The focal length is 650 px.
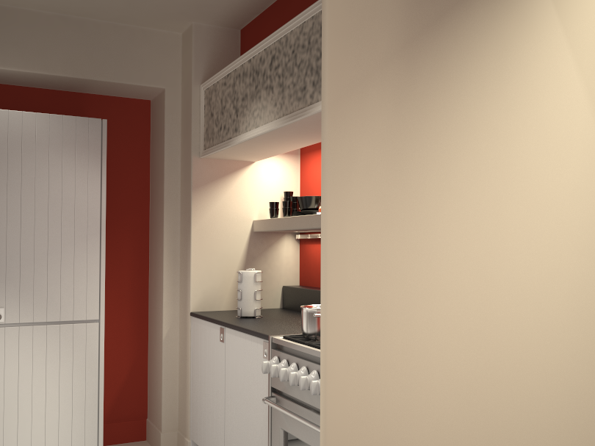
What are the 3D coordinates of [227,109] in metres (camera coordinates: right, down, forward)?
(-0.43, -0.70, 4.08)

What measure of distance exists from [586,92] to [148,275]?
5.02 metres

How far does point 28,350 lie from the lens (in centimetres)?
398

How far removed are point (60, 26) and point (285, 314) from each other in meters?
2.43

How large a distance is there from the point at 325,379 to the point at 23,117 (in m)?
4.10

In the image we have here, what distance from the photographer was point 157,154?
4.88 meters

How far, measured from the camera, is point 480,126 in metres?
0.24

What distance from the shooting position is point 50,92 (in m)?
4.78

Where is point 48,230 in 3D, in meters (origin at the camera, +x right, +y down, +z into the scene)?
(-1.53, 0.05, 4.05)

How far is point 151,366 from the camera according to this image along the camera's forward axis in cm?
492

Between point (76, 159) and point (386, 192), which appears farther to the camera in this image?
point (76, 159)

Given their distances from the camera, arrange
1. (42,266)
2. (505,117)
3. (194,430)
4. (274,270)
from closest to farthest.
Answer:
(505,117), (42,266), (194,430), (274,270)

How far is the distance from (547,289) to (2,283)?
4.16 metres

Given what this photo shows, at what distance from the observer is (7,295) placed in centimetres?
394

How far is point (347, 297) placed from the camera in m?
0.32

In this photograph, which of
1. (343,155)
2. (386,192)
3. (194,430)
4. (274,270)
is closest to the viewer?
(386,192)

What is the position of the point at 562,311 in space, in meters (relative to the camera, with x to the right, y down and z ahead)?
(0.08, 0.03, 0.20)

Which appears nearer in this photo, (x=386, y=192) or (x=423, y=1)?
(x=423, y=1)

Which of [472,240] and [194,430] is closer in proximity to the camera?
[472,240]

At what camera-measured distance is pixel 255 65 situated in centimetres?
368

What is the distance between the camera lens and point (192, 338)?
14.5ft

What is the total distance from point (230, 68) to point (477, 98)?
3.92 metres

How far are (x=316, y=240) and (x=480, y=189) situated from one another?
435 centimetres
